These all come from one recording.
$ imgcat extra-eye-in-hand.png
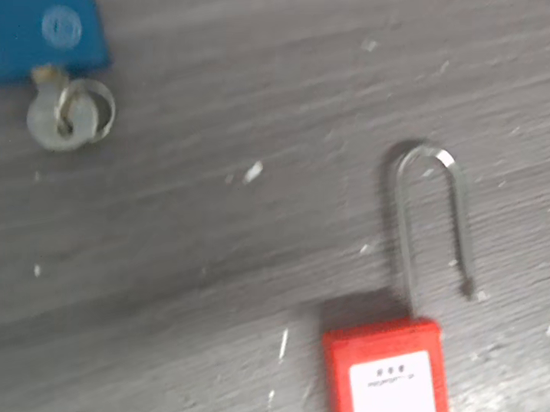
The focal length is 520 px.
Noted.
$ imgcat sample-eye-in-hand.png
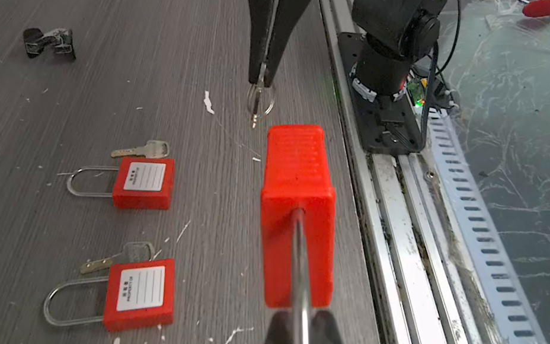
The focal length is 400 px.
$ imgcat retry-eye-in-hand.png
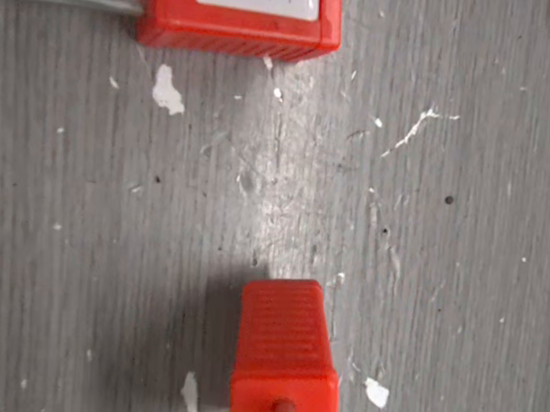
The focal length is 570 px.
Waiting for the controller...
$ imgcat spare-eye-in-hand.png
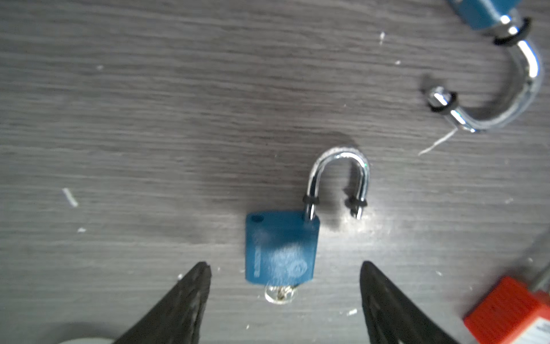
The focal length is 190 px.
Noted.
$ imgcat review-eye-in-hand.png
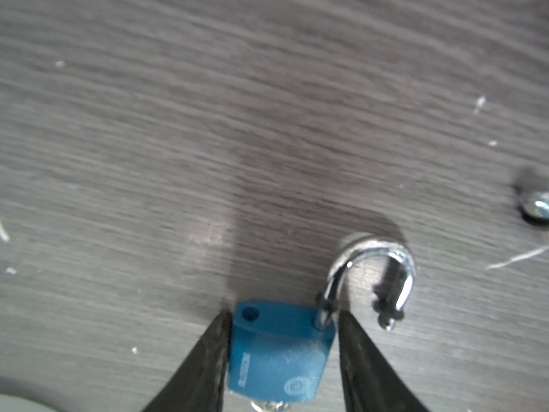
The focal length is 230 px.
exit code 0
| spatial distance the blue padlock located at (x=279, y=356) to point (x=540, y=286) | 0.10 m |
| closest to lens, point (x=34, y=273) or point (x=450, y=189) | Point (x=450, y=189) |
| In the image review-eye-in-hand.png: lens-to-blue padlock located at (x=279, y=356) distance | 0.08 m |
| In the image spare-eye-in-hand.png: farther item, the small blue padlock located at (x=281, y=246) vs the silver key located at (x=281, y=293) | The silver key |
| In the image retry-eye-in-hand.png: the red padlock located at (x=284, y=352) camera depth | 0.11 m |
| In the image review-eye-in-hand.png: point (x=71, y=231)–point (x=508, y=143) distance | 0.15 m |
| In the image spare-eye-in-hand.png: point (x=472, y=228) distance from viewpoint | 0.12 m |
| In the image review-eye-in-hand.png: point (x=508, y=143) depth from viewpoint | 0.07 m |
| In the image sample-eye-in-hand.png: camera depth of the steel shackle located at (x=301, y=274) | 0.10 m |
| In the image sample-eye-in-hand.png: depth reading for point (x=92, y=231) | 0.35 m |
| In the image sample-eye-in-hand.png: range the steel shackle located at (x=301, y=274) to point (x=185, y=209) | 0.28 m |
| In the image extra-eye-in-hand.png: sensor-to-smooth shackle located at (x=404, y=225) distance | 0.19 m |
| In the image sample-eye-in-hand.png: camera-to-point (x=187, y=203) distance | 0.37 m |
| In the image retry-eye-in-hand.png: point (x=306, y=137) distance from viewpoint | 0.16 m |
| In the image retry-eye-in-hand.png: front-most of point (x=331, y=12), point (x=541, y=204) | Point (x=331, y=12) |
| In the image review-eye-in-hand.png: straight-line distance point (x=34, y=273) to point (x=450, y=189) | 0.15 m |
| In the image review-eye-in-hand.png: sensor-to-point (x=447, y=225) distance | 0.08 m |
